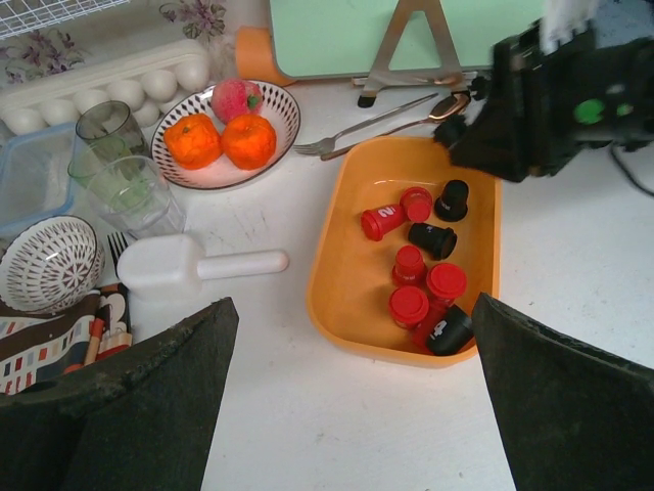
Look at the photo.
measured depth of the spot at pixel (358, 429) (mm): 355
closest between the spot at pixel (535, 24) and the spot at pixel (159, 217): spot at pixel (535, 24)
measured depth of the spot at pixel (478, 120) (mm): 311
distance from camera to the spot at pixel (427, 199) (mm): 429
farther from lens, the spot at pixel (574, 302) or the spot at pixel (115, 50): spot at pixel (115, 50)
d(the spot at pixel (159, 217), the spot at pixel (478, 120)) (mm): 349
